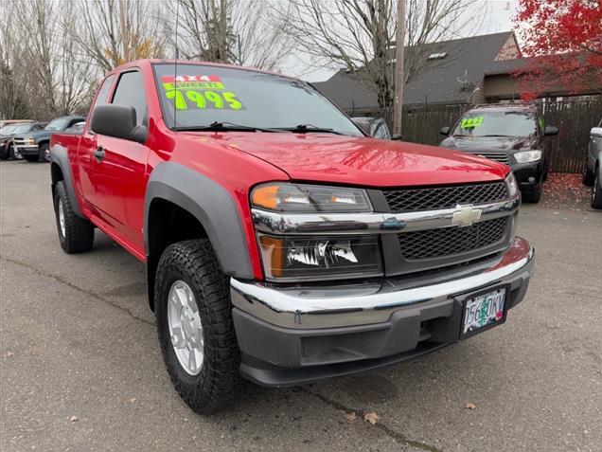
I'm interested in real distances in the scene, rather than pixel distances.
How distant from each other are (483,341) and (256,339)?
1882 mm

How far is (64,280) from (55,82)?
26.9m

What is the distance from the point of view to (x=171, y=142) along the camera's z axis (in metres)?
2.54

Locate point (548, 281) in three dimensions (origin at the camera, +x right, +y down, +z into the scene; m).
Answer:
(2.21, 0.50, 4.19)

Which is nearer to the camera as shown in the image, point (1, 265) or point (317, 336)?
point (317, 336)

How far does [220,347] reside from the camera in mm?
1999

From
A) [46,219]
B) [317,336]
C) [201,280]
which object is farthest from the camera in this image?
[46,219]

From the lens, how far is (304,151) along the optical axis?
225cm

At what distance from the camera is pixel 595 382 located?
2601mm

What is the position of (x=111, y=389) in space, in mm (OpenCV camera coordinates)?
(-1035, 893, 2560)

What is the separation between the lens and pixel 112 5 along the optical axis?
20.6 meters

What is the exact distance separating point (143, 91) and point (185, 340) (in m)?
1.73

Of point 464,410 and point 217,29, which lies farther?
point 217,29

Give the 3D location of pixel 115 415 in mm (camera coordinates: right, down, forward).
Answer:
(-928, 945, 2343)

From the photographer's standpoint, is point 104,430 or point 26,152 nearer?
point 104,430

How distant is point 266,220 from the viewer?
71.1 inches

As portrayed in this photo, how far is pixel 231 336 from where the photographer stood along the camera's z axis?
200cm

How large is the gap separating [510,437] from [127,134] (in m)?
2.54

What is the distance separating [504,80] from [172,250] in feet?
78.4

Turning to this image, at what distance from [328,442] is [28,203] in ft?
29.0

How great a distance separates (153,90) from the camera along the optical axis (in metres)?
2.97

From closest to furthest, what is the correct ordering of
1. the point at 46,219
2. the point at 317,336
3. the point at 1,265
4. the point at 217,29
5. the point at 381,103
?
the point at 317,336 → the point at 1,265 → the point at 46,219 → the point at 381,103 → the point at 217,29

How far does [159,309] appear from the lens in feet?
8.23
